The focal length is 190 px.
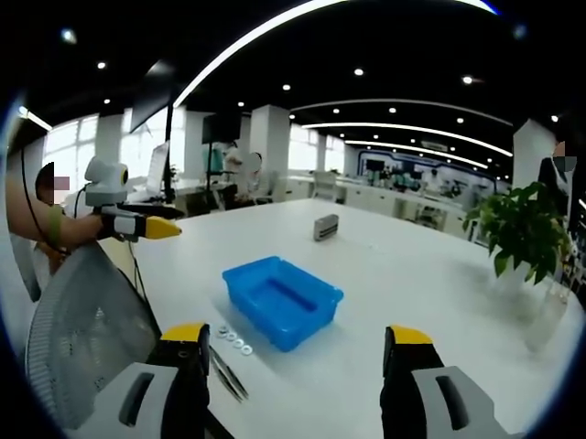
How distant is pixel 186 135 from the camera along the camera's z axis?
3.530 m

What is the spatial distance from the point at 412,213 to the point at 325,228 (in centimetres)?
392.4

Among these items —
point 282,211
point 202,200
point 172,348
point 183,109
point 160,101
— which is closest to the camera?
point 172,348

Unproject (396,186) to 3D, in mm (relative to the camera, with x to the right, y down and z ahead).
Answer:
(2960, -1436, 5030)

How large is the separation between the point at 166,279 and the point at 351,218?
2.724ft

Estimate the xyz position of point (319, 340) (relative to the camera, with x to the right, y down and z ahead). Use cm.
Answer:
(3.4, 15.3, 24.9)

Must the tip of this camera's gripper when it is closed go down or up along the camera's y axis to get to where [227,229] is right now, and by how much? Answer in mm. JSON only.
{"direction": "up", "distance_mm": 82}

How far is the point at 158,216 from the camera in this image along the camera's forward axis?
0.944 ft

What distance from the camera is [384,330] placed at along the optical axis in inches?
10.34

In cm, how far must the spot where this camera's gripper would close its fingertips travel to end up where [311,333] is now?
15.3

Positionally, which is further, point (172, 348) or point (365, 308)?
point (365, 308)

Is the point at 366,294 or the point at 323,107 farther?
the point at 323,107

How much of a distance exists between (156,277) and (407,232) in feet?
3.073

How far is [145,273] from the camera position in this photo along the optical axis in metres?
0.346

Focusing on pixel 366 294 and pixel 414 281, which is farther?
pixel 414 281

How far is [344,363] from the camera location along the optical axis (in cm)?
20.9

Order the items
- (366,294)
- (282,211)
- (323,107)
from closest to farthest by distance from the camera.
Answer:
(366,294) < (282,211) < (323,107)

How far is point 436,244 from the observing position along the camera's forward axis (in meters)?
0.661

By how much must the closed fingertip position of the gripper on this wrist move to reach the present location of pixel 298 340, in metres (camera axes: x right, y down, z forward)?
(-0.001, 0.079, 0.104)

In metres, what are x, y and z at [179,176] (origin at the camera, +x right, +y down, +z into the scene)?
(-2.641, -1.325, 3.723)

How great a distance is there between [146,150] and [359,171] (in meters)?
5.943

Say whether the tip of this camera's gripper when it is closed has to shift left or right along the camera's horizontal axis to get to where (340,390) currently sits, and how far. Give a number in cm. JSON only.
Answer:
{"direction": "right", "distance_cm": 4.9}

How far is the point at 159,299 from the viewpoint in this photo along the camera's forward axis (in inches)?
11.07

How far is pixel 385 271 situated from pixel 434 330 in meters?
0.220

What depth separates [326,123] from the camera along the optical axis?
194.95 inches

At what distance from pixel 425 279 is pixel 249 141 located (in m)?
5.182

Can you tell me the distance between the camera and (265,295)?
0.335m
